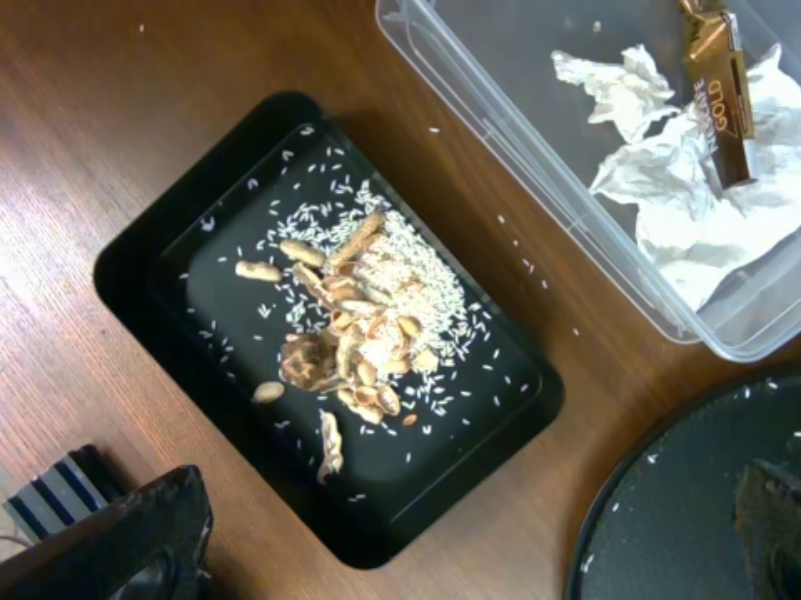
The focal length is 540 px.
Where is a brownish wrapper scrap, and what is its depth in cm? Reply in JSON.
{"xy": [715, 47], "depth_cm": 33.5}
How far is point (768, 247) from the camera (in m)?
0.354
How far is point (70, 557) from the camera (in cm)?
6.4
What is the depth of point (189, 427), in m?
0.384
